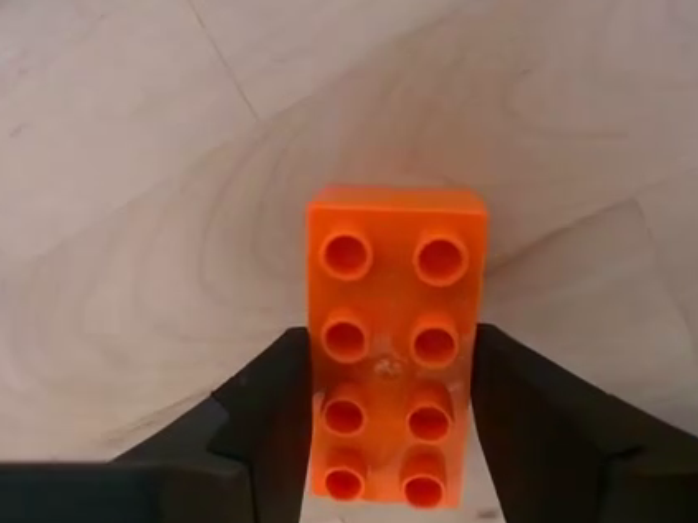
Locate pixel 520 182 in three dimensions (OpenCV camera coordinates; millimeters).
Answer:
(35, -16, 110)

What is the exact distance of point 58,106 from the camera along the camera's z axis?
4.56 inches

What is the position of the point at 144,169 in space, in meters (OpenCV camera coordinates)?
(-0.045, -0.021, 0.118)

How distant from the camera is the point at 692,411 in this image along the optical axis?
12.1 cm

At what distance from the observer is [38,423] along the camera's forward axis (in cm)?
14.3

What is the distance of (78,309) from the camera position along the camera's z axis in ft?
0.429

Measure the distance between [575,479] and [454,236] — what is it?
0.040 metres

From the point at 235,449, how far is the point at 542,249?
8.0 centimetres

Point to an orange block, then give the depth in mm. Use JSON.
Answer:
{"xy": [391, 360], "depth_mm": 98}

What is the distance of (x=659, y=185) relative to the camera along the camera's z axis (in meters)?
0.107

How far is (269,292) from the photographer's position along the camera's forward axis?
4.88 inches

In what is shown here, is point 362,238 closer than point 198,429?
No

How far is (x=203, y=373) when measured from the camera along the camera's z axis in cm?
13.3

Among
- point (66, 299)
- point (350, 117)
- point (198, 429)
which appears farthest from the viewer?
point (66, 299)

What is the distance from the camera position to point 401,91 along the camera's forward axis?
4.22 inches

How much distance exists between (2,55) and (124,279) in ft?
0.180

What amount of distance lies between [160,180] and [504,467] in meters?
0.090

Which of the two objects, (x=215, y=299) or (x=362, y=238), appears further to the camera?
(x=215, y=299)
